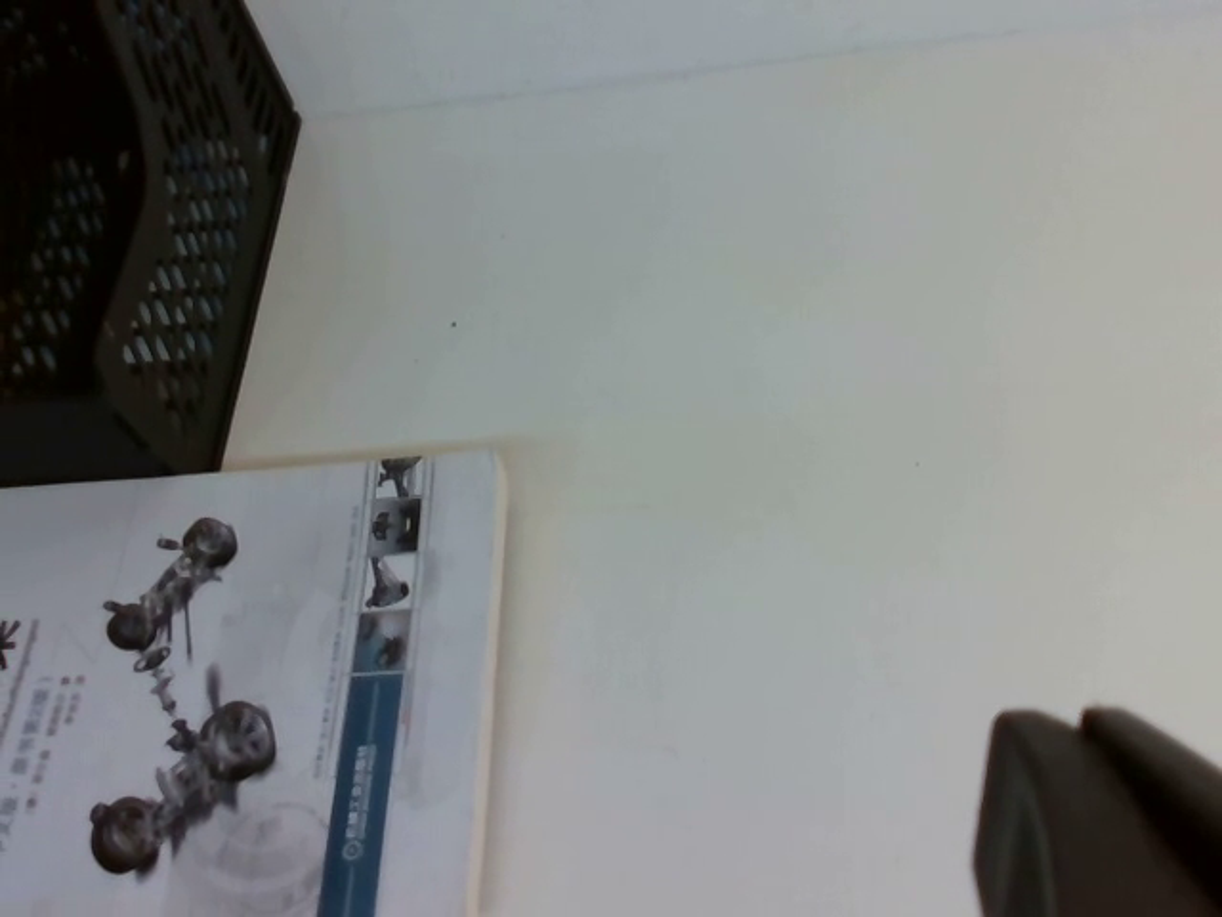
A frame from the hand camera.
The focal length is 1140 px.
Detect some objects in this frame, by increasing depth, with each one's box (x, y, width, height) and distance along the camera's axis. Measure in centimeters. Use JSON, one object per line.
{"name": "white book", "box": [0, 453, 506, 464], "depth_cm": 44.7}
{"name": "black plastic basket", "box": [0, 0, 300, 483], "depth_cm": 50.1}

